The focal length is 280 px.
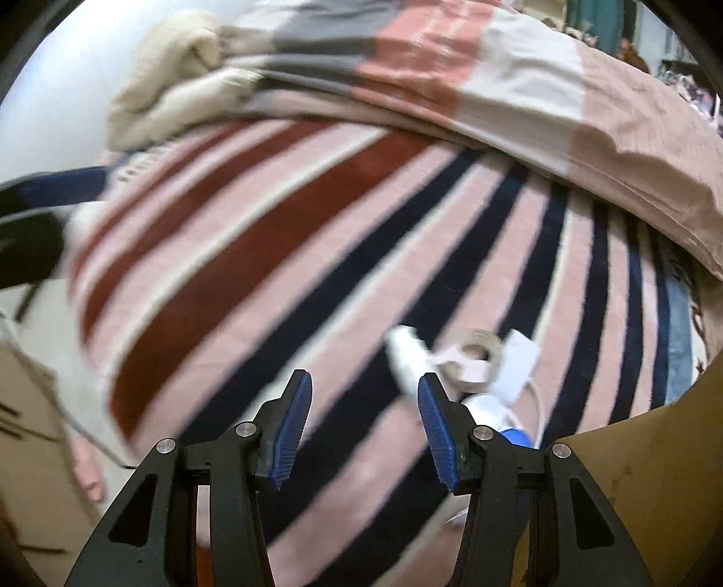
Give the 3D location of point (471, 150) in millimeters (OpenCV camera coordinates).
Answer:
(157, -222, 325)

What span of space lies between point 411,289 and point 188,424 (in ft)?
0.643

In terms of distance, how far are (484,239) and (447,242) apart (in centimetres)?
3.9

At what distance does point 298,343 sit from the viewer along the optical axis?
0.625 feet

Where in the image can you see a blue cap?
[517,437]

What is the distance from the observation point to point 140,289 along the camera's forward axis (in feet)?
0.711

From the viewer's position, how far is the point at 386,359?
0.185m

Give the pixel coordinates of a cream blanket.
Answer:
(181,68)

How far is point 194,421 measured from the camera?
6.31 inches

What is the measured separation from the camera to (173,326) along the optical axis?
0.643 feet

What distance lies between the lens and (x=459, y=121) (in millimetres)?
289

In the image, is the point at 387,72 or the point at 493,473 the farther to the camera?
the point at 387,72

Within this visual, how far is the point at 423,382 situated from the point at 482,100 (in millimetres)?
344

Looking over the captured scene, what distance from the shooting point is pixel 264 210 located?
0.259 metres

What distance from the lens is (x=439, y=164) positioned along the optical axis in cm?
30.1

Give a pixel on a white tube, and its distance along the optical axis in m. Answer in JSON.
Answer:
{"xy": [405, 357], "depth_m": 0.168}

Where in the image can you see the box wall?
[655,474]

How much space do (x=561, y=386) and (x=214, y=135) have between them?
0.587 meters

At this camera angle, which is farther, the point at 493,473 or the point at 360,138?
the point at 360,138

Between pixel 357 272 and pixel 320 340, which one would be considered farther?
pixel 357 272

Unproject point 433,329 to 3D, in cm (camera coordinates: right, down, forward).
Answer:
(5.2, 1.5, 19.4)
